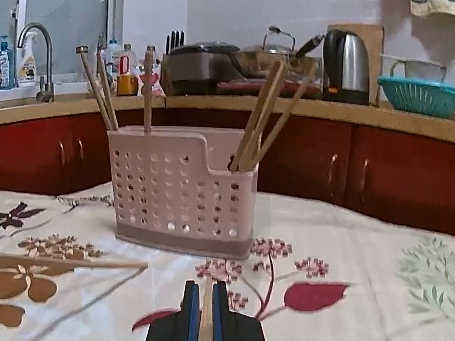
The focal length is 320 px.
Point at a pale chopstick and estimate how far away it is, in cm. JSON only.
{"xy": [284, 116], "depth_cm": 32.0}
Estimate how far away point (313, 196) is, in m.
0.778
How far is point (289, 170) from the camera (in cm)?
81.6
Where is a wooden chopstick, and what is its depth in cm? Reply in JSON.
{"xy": [247, 160], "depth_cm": 33.3}
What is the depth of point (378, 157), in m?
0.636
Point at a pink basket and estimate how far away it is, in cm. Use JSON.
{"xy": [178, 197], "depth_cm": 37.2}
